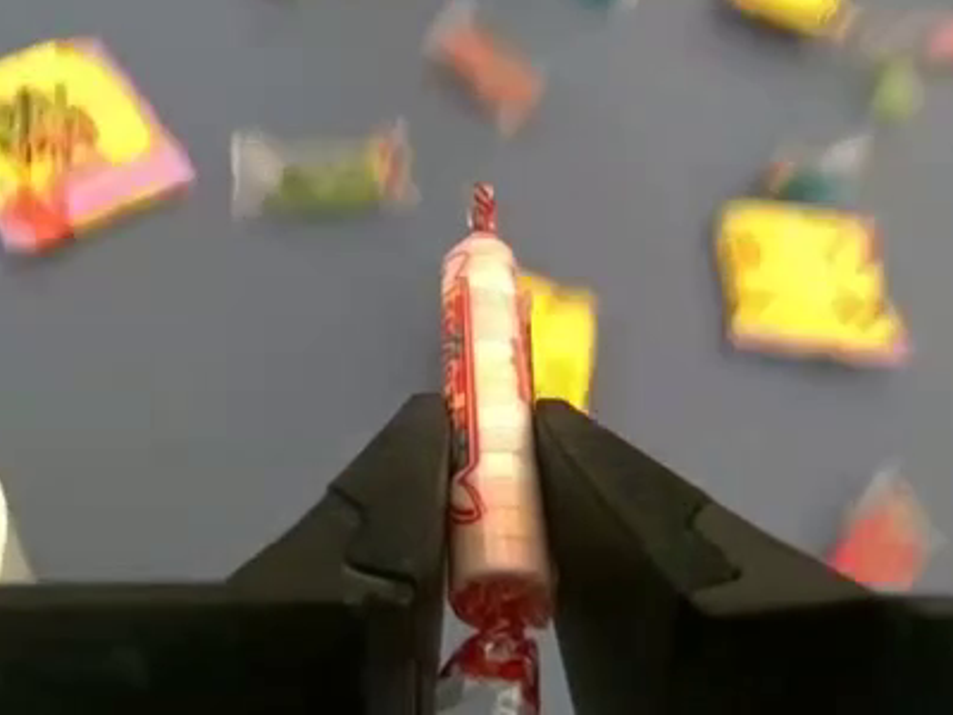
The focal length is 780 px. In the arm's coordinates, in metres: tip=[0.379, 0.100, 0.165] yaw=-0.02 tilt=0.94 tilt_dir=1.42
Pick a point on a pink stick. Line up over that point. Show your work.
Pink stick: at (482, 418)
Going straight down, the gripper lands at: (497, 421)
Offset right in the image ≈ -0.004 m
Offset up in the image ≈ -0.004 m
Image right, in the arm's axes = (cos(yaw), sin(yaw)) = (cos(-0.02), sin(-0.02)) = (1.000, -0.020)
Image up, in the arm's axes = (-sin(yaw), cos(yaw)) = (0.020, 1.000)
Move = offset right × image right + offset up × image up = -0.004 × (1.000, -0.020) + (-0.004) × (0.020, 1.000) = (-0.004, -0.004) m
Target = tip + move = (0.379, 0.100) + (-0.004, -0.004) = (0.375, 0.096) m
Distance to move = √((-0.004)² + (-0.004)²) = 0.006 m
Lined up before moving (within 0.02 m)? 0.006 < 0.02, so yes
